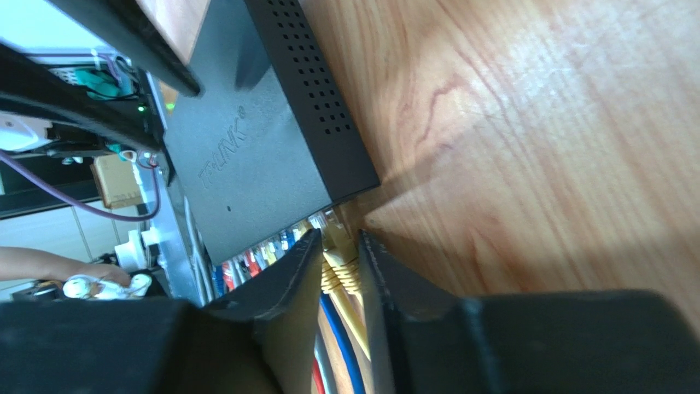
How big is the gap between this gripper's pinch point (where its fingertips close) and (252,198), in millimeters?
50

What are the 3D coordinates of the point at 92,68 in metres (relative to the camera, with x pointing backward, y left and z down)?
(-0.716, 0.519, -0.261)

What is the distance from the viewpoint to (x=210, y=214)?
21.7cm

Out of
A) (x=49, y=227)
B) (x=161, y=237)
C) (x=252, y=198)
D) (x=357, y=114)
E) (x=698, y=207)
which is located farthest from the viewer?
(x=49, y=227)

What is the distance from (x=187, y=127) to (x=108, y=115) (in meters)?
0.091

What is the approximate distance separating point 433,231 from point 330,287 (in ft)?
0.186

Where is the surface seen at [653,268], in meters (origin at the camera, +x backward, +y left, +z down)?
(-0.072, -0.063, 0.015)

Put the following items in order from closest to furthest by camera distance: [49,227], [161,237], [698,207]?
[698,207]
[161,237]
[49,227]

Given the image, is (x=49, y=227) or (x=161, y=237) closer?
(x=161, y=237)

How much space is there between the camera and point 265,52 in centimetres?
13.3

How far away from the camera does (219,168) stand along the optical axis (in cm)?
18.9

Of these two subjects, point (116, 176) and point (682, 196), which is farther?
point (116, 176)

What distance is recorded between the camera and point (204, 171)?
0.206 meters

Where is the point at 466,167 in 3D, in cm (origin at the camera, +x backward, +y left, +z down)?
(-10.4, -3.6, -0.8)

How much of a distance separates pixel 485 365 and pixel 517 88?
0.073 meters

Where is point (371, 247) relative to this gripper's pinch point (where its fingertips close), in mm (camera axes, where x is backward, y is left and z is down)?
(27, -10, 1)

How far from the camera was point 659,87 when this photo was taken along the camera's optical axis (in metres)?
0.065

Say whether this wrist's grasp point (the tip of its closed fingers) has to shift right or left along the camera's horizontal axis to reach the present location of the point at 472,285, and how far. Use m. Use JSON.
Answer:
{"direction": "right", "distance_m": 0.041}

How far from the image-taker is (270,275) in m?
0.094

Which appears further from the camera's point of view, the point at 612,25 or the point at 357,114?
the point at 357,114

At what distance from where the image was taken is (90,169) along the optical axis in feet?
12.445

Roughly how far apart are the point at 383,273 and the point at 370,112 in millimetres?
64

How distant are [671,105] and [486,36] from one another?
0.042m

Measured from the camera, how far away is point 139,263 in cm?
100.1

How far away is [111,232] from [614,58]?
4457 millimetres

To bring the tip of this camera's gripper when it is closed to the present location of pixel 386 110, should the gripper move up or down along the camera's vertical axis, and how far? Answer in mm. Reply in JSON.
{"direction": "up", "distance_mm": 47}

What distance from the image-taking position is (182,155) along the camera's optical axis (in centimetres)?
22.7
